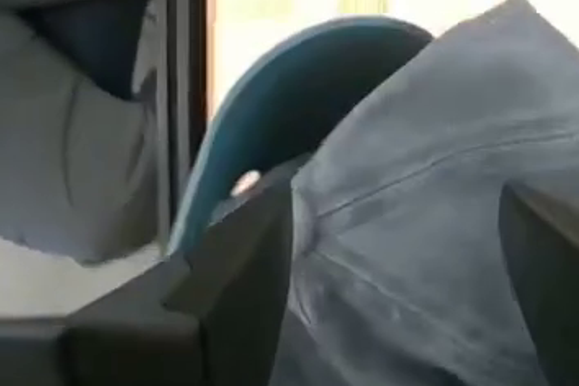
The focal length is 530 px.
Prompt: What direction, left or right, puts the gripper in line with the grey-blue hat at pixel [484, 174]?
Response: right

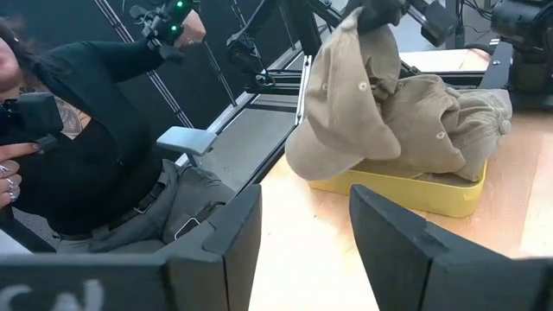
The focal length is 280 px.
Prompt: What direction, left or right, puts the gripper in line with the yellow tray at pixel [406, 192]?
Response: right

